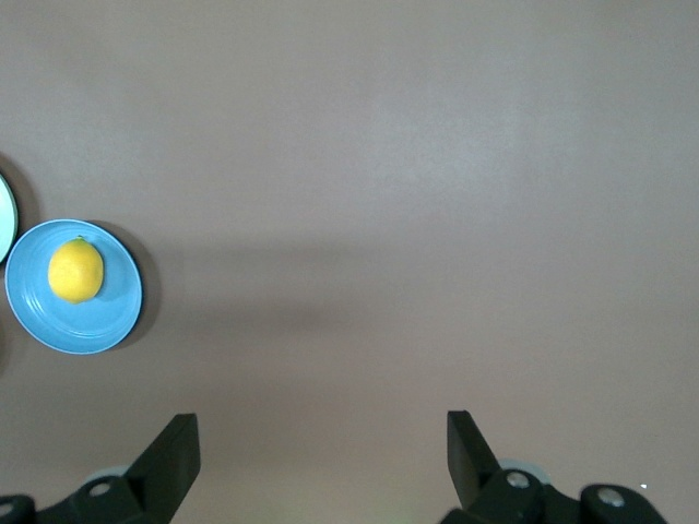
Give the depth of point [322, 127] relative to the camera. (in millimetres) About 571 mm.
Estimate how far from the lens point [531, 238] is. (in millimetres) About 584 mm.
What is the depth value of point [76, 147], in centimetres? About 59.0 cm.
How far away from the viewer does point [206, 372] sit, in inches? About 25.1 in.
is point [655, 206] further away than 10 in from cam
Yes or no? Yes.
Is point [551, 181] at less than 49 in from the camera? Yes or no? Yes.
